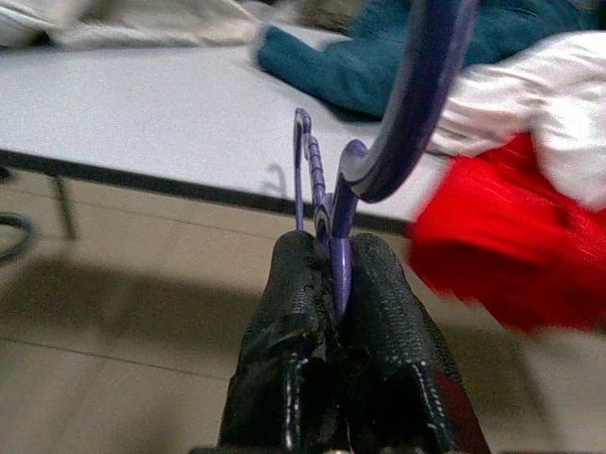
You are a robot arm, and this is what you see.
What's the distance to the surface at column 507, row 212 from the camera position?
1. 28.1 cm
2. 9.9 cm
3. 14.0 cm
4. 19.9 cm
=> 1
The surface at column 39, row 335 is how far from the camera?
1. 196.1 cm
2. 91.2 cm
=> 2
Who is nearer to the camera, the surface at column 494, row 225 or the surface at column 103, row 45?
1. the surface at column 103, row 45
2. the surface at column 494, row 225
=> 2
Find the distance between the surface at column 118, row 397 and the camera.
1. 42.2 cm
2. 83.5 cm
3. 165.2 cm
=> 2
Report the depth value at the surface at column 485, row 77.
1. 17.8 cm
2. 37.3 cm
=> 2
